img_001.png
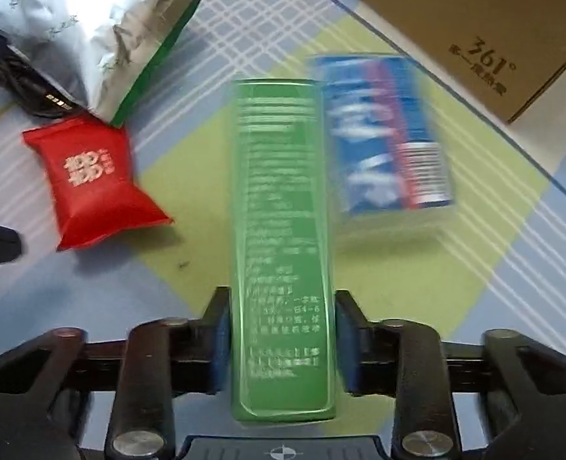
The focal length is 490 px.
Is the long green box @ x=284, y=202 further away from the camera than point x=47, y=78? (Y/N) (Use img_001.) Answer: N.
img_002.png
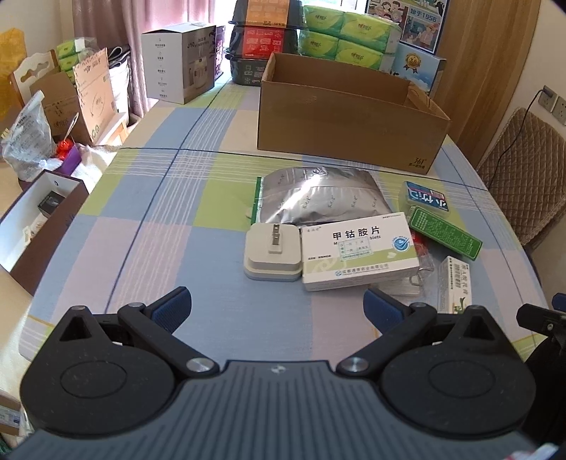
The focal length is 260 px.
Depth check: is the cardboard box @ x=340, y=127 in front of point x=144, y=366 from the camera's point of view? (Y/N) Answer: N.
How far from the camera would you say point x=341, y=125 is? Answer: 400 mm.
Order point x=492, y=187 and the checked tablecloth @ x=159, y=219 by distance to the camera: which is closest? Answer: The checked tablecloth @ x=159, y=219.
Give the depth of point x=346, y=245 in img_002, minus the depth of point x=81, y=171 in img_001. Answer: 101 mm.
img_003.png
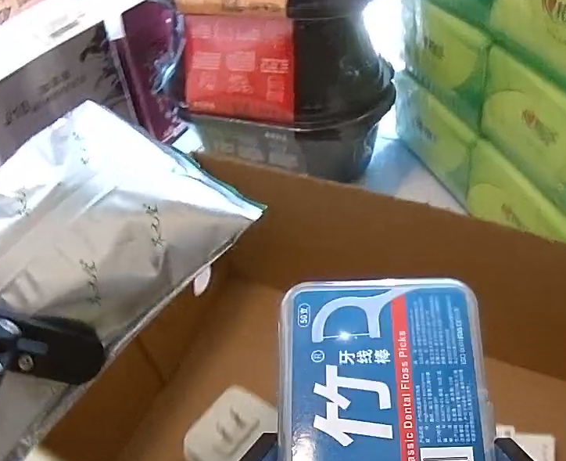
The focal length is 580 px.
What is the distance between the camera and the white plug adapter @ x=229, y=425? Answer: 335 mm.
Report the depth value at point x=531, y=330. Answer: 336 mm.
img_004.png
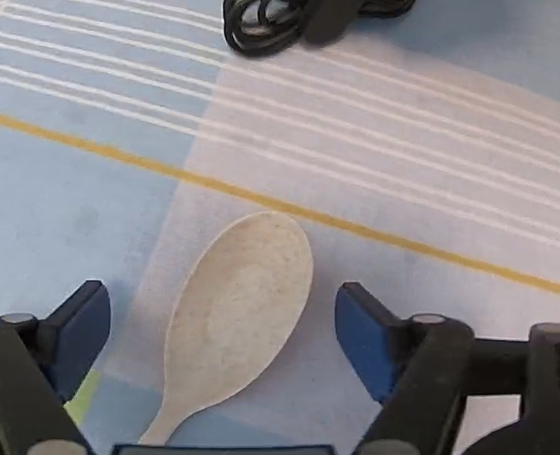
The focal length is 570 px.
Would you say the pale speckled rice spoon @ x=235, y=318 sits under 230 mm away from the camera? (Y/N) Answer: Y.
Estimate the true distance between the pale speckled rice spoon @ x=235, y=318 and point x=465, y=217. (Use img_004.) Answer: 87 mm.
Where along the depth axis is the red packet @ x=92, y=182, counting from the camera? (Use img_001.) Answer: 177 mm.
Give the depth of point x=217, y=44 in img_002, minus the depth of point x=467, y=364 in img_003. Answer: 432 mm.
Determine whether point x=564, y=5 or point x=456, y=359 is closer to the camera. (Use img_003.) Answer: Point x=456, y=359.
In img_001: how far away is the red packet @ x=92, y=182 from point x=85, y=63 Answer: 52 mm.
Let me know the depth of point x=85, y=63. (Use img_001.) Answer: 183 mm.
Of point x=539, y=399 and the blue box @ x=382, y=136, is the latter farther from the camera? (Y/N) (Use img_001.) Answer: Y.
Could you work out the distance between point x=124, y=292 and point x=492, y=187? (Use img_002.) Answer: 1209 mm.
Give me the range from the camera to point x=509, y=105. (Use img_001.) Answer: 227 mm.
